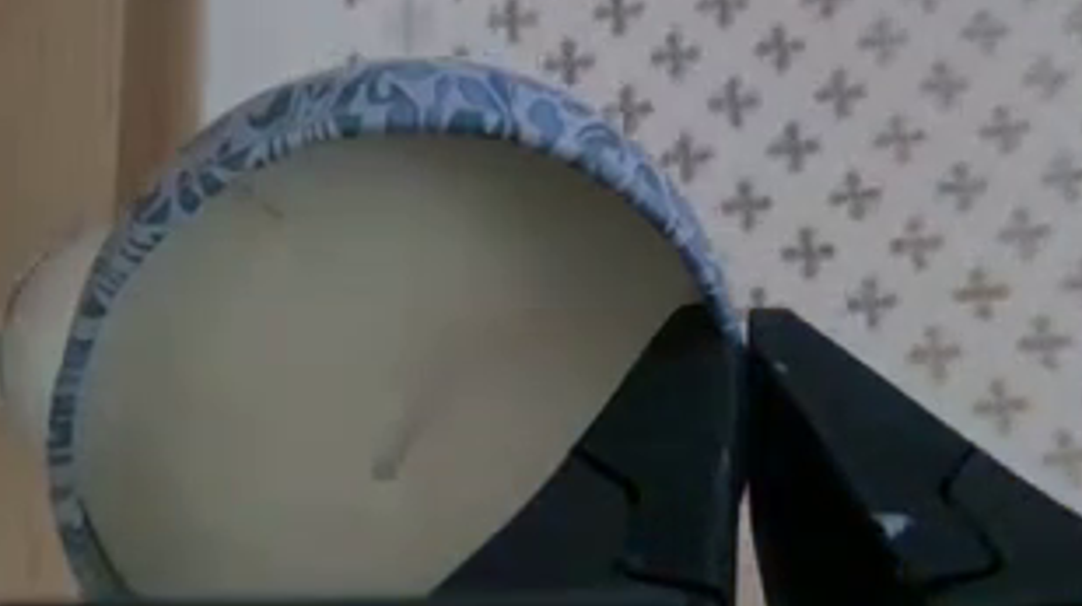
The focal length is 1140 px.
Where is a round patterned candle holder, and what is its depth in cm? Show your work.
Pixel: (400, 260)
Edge pixels: (74, 563), (602, 119)
Span in the image = √((602 - 74)² + (563 - 119)²) = 690 px
Actual span ≈ 6.6 cm
Depth = focal length × actual span / span in the image = 1140 × 6.6 / 690 = 10.9 cm
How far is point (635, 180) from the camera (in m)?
0.111
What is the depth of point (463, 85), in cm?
10.9
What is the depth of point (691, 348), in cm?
9.4
